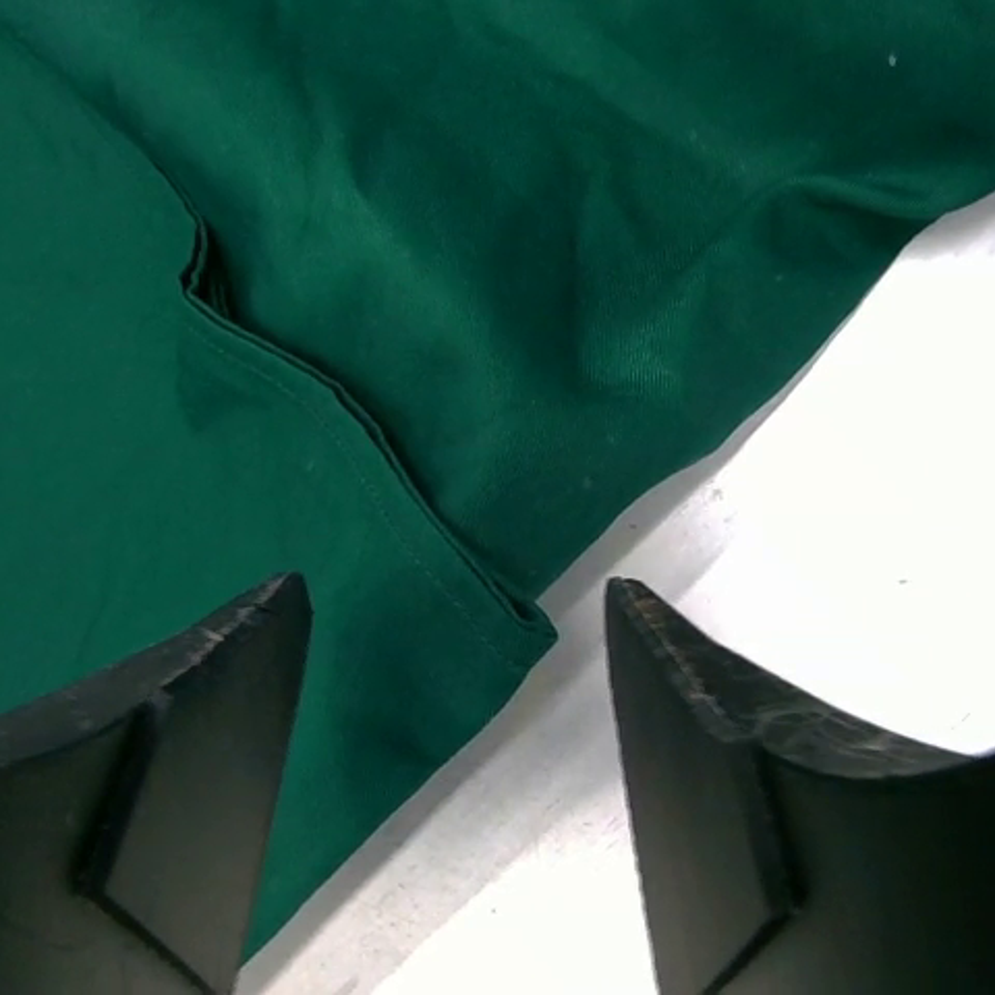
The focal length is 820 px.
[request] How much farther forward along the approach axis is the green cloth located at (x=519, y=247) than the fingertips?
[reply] I'd say 7.1 cm.
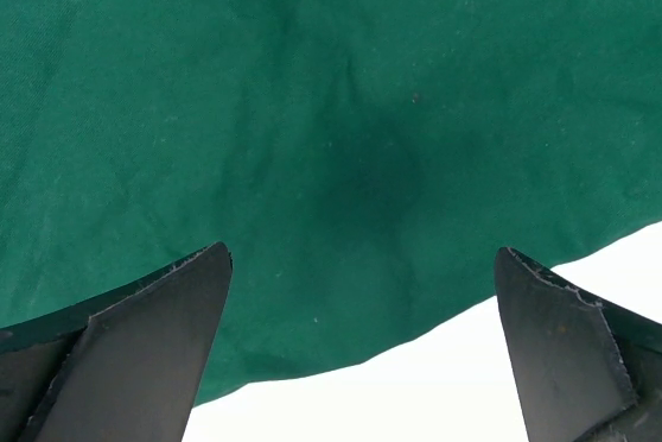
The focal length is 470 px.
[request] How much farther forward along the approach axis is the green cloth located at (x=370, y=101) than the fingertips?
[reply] I'd say 9.6 cm.
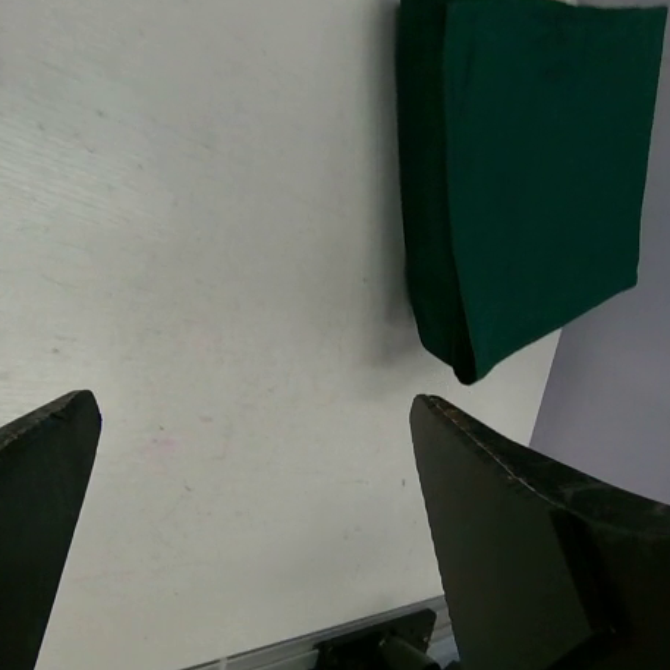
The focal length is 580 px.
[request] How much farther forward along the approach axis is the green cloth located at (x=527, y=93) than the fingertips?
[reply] I'd say 37.6 cm.
